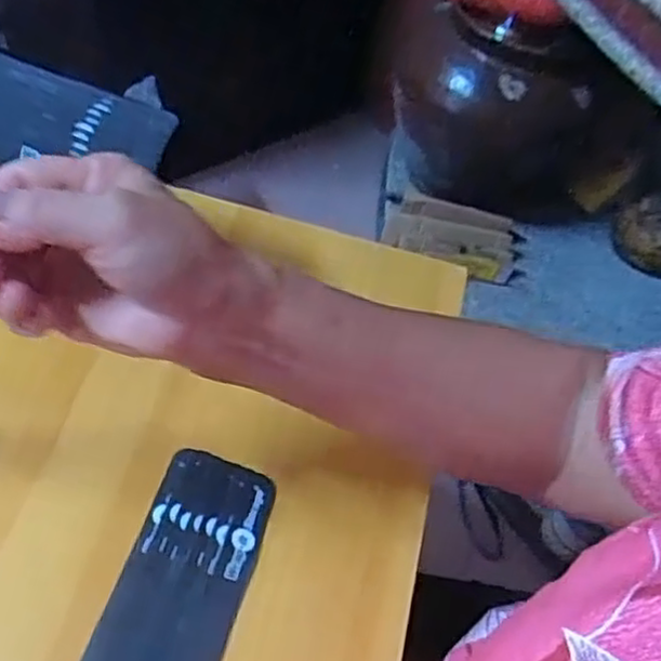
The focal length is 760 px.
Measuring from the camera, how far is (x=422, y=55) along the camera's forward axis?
1.14 m

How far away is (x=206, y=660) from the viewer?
0.36 meters

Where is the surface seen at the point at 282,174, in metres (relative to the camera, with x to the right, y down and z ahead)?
(-0.091, -0.252, 1.304)

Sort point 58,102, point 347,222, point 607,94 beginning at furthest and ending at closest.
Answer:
point 347,222, point 607,94, point 58,102

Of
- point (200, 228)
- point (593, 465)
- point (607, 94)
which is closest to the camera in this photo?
point (200, 228)

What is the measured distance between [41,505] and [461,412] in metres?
0.23

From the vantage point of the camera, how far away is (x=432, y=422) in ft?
1.19

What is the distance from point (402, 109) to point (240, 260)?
91.4cm

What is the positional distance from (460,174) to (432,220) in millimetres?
76

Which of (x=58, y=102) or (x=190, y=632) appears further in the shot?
(x=58, y=102)

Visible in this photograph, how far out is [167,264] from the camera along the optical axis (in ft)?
0.96

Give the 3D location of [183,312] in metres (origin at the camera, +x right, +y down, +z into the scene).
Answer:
(-0.061, -0.007, 0.303)

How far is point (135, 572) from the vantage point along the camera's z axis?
1.255 feet

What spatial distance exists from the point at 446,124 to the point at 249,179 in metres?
0.32

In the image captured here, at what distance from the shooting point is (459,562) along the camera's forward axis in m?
0.56

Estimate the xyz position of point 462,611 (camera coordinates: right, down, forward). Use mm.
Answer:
(91, 204, 550)

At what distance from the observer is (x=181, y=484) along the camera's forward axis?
0.42 meters

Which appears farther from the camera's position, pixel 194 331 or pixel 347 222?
pixel 347 222

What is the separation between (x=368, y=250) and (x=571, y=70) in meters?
0.69

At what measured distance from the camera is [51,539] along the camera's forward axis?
0.39 metres

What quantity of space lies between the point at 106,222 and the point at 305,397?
121 millimetres

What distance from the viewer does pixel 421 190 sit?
1231 millimetres
